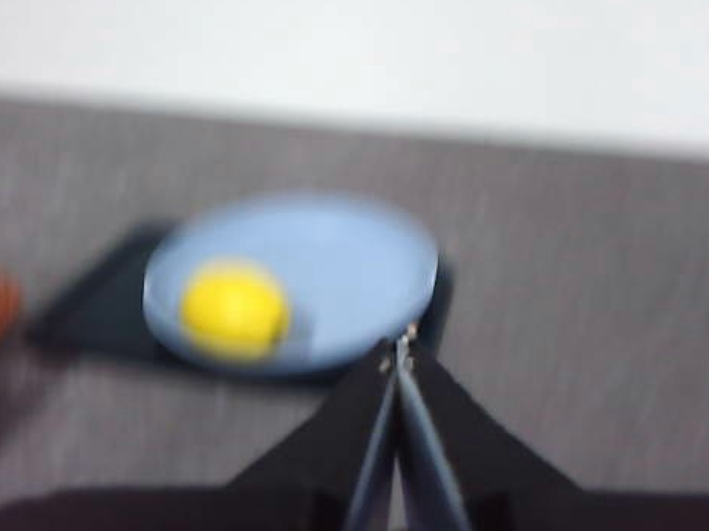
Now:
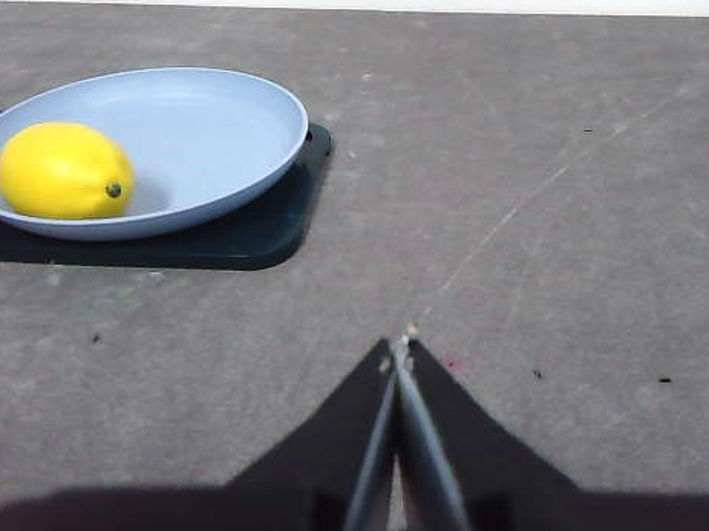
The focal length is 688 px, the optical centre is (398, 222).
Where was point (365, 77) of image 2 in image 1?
[482, 204]
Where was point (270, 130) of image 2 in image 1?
[399, 266]
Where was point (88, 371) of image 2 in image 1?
hidden
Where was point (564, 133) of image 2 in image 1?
[672, 282]
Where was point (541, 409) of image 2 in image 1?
out of view
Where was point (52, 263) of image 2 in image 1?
[218, 384]
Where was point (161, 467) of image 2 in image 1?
out of view
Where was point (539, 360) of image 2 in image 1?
out of view
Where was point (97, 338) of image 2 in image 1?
hidden
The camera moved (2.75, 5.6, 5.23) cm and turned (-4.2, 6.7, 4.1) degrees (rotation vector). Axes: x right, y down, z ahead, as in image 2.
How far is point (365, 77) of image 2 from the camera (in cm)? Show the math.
Same point in image 1: (482, 204)
Lens distortion: small
Corrected for the turn = (482, 204) rotated by (4.2, -6.7, -4.1) degrees = (398, 151)
Parallax in y = 151 - 77 = 74 px
Pixels from centre = 151 - 222 = -71 px
Depth = (focal length · move down - pixels from centre · move ahead) / parallax = (688 · 5.6 - (-71) · 5.23) / 74 = (3852.8 - (-371.33)) / 74 = 4224.13 / 74 = 57.1 cm
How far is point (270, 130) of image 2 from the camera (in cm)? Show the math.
Same point in image 1: (399, 266)
Lens distortion: small
Corrected for the turn = (399, 266) rotated by (4.2, -6.7, -4.1) degrees = (320, 218)
Parallax in y = 218 - 130 = 88 px
Pixels from centre = 218 - 222 = -4 px
Depth = (focal length · move down - pixels from centre · move ahead) / parallax = (688 · 5.6 - (-4) · 5.23) / 88 = (3852.8 - (-20.92)) / 88 = 3873.72 / 88 = 44.0 cm
